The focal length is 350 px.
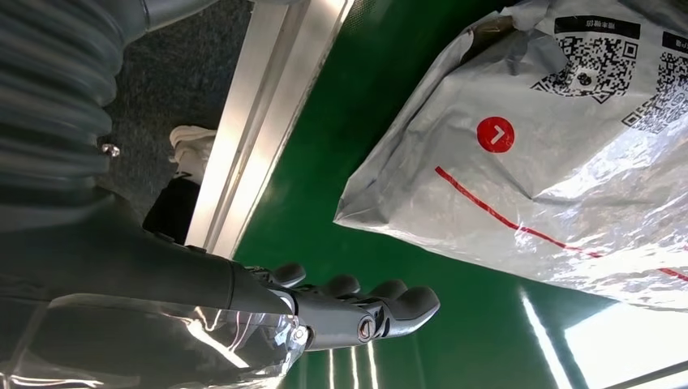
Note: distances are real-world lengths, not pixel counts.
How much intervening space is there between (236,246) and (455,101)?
0.229 metres

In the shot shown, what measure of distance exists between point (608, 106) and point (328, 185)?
180 mm

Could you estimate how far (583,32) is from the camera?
0.157 m

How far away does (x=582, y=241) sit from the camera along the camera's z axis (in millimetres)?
229

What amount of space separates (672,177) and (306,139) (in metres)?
0.211

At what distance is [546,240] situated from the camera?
232 millimetres

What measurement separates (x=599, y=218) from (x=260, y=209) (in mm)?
239

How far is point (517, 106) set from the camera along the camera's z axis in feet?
0.587

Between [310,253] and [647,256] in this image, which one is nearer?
[647,256]

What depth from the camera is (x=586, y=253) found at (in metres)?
0.240

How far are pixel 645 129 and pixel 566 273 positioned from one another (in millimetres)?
148

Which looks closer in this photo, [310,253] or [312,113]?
[312,113]

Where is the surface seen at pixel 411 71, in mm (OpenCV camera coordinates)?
(42, -78, 213)

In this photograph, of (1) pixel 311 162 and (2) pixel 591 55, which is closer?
(2) pixel 591 55

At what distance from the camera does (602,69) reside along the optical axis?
0.156m

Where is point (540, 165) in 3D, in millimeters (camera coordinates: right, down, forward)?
(108, -18, 189)

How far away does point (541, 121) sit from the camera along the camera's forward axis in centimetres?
17.6

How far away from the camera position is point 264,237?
315 millimetres

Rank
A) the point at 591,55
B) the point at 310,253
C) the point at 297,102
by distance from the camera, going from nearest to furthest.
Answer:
the point at 591,55 → the point at 297,102 → the point at 310,253

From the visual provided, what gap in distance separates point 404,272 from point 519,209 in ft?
0.530

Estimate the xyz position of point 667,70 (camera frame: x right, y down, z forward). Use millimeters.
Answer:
(140, -56, 150)

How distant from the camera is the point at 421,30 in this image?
19.5cm

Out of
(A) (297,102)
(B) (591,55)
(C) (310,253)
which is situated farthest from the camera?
(C) (310,253)
